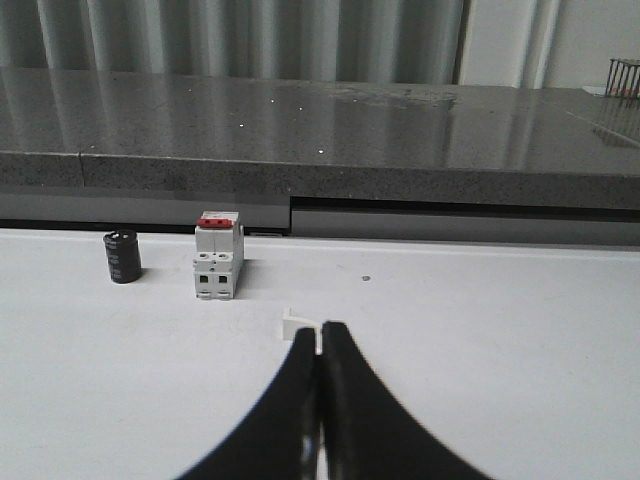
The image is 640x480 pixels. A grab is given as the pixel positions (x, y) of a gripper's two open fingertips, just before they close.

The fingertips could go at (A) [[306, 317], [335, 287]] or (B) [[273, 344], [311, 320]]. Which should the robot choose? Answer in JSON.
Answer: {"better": "B", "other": "misses"}

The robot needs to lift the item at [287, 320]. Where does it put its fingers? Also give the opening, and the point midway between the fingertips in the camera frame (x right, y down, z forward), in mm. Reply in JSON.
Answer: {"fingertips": [[274, 349], [310, 314]], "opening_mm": 58, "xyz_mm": [-20, 88, 422]}

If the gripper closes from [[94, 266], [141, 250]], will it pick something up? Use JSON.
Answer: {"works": true}

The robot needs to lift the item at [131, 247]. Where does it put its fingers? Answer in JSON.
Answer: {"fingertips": [[96, 267], [151, 258]]}

